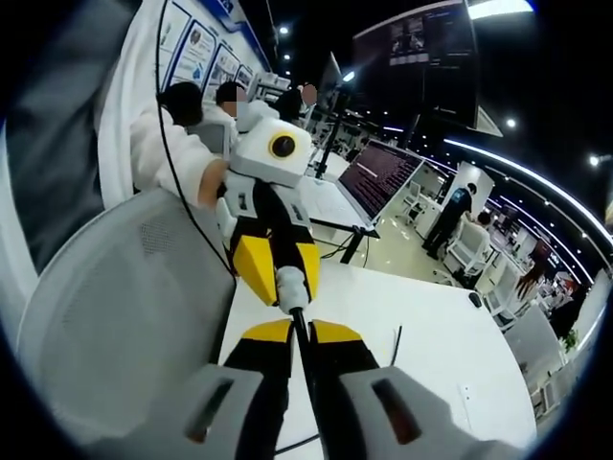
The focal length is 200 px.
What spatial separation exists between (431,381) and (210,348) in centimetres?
49.3

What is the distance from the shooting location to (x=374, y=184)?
1.932 feet

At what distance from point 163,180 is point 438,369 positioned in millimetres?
697

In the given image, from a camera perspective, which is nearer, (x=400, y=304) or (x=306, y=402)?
(x=306, y=402)

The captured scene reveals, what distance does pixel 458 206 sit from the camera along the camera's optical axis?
102.20 inches

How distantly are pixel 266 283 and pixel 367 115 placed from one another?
5258 mm

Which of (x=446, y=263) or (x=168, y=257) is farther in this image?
(x=446, y=263)

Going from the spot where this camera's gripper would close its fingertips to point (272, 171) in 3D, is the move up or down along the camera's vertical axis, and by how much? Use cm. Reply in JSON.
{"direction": "up", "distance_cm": 12.4}

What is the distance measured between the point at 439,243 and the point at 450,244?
0.735 metres

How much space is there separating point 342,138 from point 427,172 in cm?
254.1

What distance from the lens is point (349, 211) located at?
603 mm

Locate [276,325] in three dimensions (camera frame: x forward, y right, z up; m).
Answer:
(0.096, -0.016, -0.048)

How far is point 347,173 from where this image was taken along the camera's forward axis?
765 mm

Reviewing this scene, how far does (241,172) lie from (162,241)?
5.73 inches

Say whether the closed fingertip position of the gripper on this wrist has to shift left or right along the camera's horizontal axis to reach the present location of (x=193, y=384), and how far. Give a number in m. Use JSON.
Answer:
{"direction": "left", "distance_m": 0.041}

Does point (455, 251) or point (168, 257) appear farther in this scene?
point (455, 251)

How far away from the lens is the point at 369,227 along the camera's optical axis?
1.777 ft

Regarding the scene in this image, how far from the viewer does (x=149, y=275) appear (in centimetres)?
18.8

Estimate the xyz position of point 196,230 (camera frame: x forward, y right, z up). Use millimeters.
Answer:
(294, -178, 3)

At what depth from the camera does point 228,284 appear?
1.306ft

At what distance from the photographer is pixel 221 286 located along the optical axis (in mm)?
368

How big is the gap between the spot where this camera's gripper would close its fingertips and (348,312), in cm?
37.0

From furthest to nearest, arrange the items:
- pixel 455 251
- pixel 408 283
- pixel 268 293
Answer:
pixel 455 251
pixel 408 283
pixel 268 293

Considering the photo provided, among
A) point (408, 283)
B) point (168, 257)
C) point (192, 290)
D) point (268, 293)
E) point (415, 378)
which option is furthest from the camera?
point (408, 283)

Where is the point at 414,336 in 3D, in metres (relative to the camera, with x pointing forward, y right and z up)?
(0.438, 0.293, -0.285)

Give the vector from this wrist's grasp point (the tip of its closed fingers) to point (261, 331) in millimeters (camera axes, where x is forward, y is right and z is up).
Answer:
(-36, -26, 13)

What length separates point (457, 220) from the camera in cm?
263.2
